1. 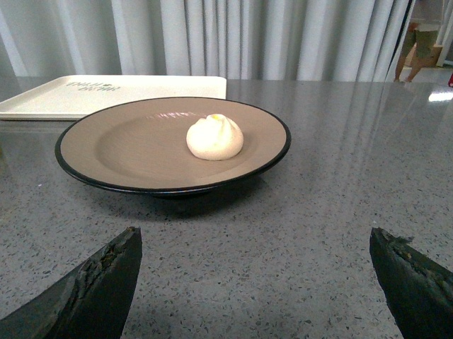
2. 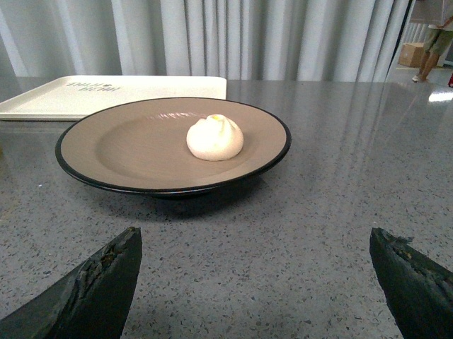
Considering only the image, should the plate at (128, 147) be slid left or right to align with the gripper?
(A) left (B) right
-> (B) right
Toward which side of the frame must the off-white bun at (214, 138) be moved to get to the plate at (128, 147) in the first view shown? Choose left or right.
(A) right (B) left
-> (B) left
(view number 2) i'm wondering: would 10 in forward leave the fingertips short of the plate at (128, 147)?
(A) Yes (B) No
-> (B) No
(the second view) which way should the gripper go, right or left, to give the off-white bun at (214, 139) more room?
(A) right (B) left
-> (A) right
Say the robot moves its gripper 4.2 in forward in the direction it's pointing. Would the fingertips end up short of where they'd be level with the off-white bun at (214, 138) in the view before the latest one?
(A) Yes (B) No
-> (A) Yes
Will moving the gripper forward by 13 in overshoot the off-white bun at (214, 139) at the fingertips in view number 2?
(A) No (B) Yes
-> (B) Yes
